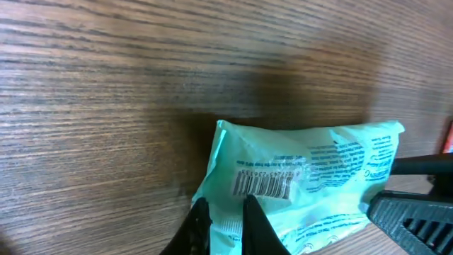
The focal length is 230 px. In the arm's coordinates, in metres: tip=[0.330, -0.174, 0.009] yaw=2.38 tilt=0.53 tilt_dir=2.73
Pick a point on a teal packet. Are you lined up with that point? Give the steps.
Teal packet: at (313, 171)
Going straight down, the gripper lands at: (224, 209)
Gap right in the picture ≈ 0.043 m
Gap up in the picture ≈ 0.011 m
Picture right, in the arm's axes = (cos(yaw), sin(yaw)) = (cos(2.38), sin(2.38)) = (-0.724, 0.690)
Picture up, in the arm's axes = (-sin(yaw), cos(yaw)) = (-0.690, -0.724)
Move = gap right × picture right + gap up × picture up = 0.043 × (-0.724, 0.690) + 0.011 × (-0.690, -0.724) = (-0.039, 0.022) m
Target = tip + move = (0.330, -0.174) + (-0.039, 0.022) = (0.291, -0.152) m
Length of the move = √((-0.039)² + 0.022²) = 0.045 m
Lined up (within 0.02 m)? 0.045 ≥ 0.02, so no
